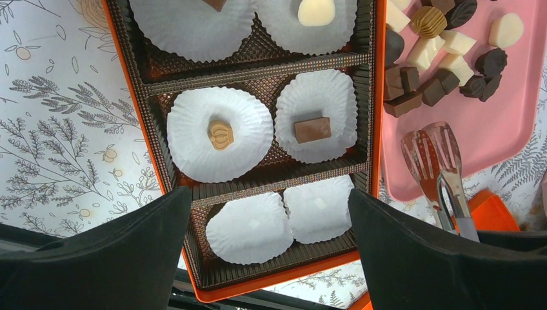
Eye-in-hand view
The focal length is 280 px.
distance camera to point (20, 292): 2.0 inches.
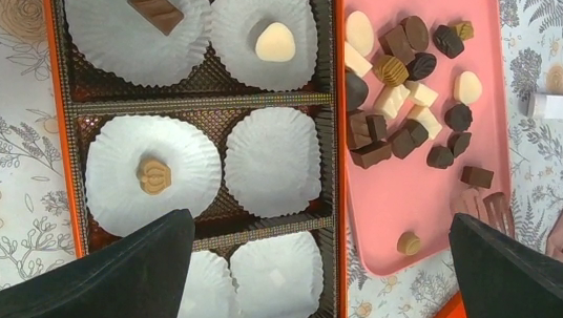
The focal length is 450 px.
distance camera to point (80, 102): 11.9 inches.
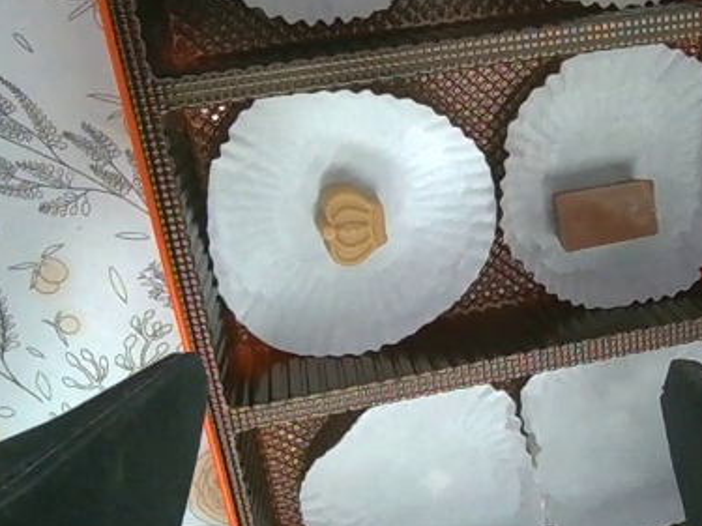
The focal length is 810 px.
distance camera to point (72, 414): 4.6 inches.
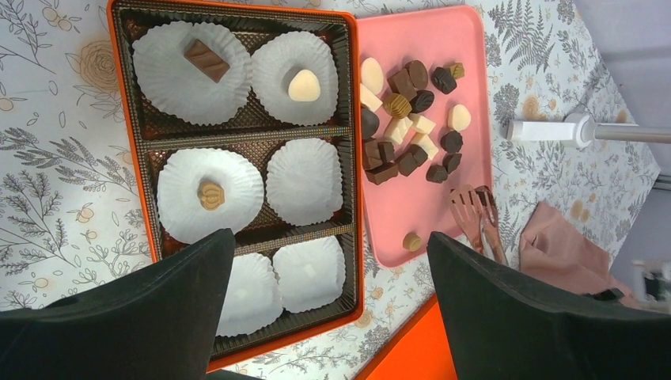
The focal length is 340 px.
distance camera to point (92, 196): 11.6 inches.
